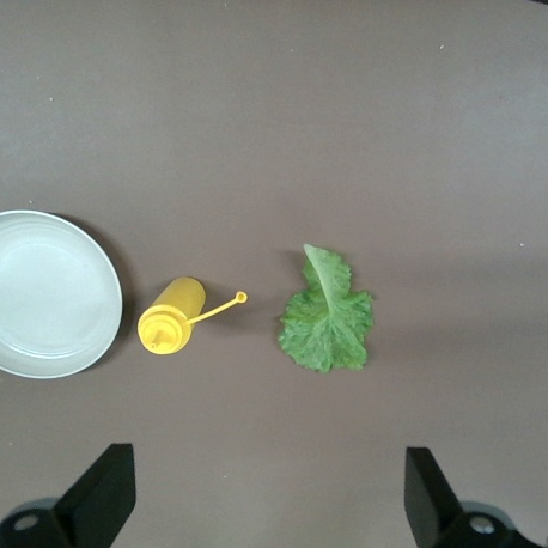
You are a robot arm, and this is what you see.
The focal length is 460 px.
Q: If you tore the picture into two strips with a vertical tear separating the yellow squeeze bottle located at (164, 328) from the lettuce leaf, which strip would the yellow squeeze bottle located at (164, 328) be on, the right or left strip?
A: Left.
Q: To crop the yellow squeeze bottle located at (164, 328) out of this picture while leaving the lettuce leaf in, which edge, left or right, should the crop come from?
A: Left.
